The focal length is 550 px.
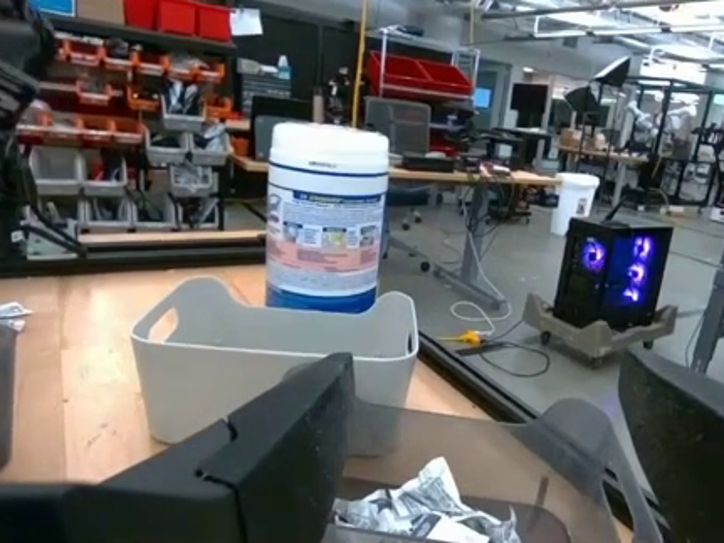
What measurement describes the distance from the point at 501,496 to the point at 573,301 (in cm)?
254.8

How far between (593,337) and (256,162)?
182.3 centimetres

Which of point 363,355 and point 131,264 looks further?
point 131,264

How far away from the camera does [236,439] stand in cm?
7.1

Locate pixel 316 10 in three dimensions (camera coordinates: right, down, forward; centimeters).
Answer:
(-36.9, -219.1, 468.2)

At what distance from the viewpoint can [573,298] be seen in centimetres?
272.5

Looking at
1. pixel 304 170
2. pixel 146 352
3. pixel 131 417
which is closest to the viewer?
pixel 146 352

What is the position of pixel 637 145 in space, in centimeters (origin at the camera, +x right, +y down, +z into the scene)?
(259.4, -119.3, 486.0)

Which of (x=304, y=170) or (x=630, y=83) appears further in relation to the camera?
(x=630, y=83)

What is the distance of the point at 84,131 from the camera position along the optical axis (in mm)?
2193

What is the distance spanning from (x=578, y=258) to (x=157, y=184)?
6.544ft

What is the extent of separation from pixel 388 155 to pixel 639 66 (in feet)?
18.840

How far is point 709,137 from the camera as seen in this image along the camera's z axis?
15.508 ft

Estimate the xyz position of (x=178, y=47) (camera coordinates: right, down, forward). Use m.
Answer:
(-0.723, -0.894, 2.291)

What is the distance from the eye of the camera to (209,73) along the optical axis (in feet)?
7.665

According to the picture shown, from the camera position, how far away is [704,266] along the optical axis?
4.178 metres

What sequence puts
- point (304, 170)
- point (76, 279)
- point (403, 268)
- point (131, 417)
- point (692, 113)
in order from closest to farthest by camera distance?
point (131, 417) < point (304, 170) < point (76, 279) < point (403, 268) < point (692, 113)

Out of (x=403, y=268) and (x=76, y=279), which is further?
(x=403, y=268)

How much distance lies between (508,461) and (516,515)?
37 mm

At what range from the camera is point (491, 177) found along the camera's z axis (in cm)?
316.6

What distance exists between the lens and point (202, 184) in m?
2.424

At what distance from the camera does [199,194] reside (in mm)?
2430

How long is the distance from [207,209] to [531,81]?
3963 mm
